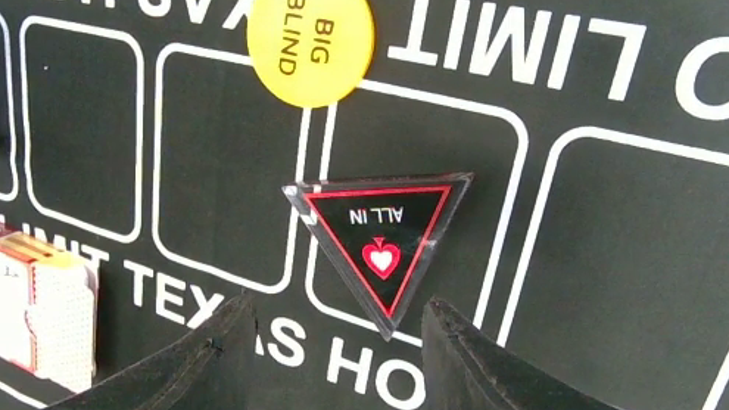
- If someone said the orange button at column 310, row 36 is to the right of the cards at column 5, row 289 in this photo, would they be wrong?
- no
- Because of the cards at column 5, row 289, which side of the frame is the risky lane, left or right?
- left
